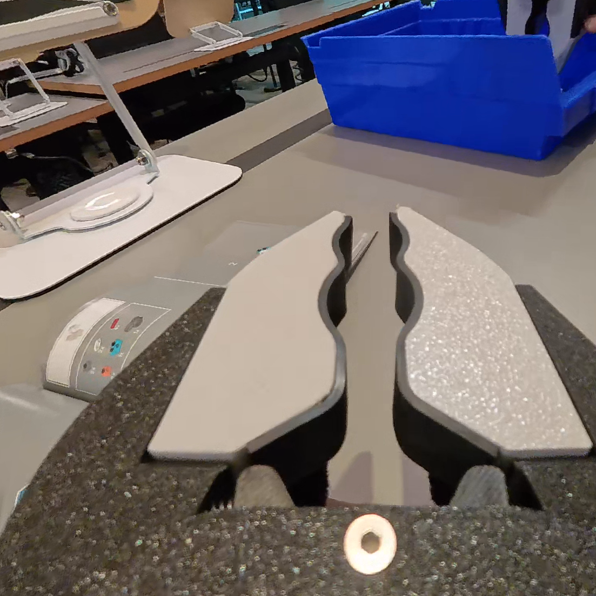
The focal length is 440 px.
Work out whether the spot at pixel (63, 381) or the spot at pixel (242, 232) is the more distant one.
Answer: The spot at pixel (242, 232) is the more distant one.
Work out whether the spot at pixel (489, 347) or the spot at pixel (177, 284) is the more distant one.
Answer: The spot at pixel (177, 284) is the more distant one.
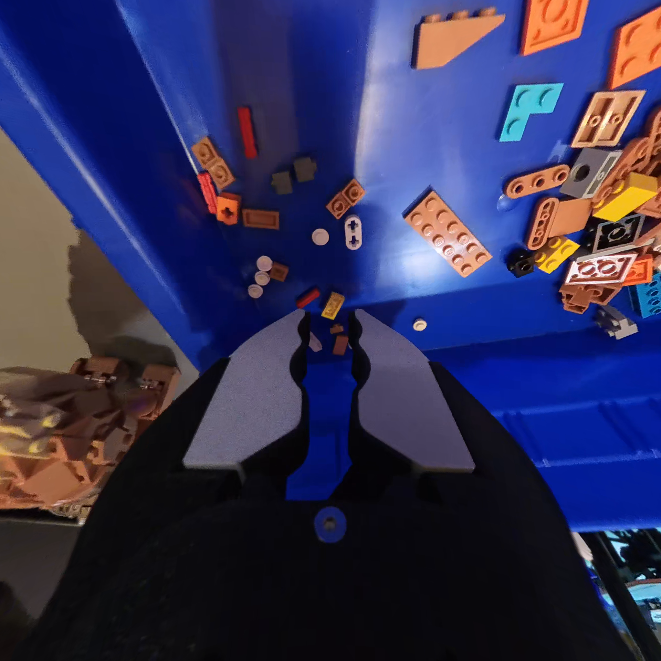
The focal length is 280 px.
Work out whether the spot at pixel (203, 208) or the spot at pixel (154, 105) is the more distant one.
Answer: The spot at pixel (203, 208) is the more distant one.
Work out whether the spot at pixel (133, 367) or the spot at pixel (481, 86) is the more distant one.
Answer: The spot at pixel (133, 367) is the more distant one.
